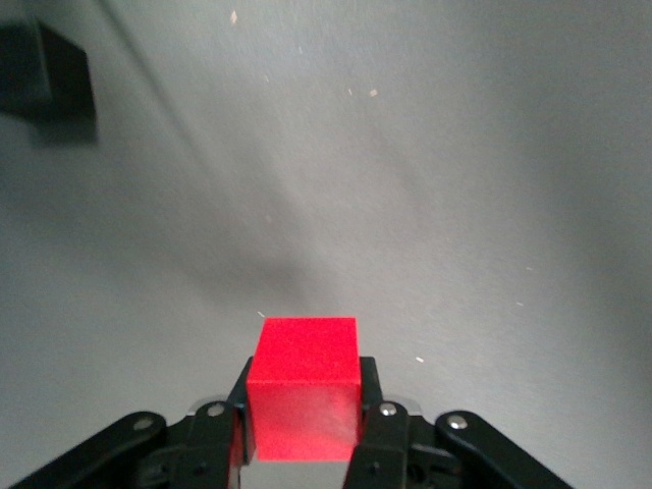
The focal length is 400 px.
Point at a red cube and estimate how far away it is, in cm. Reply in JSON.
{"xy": [304, 382], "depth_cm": 11.6}
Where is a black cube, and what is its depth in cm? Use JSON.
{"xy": [56, 69], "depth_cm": 19.1}
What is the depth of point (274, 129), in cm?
21.4
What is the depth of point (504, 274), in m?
0.22
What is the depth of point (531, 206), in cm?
21.7
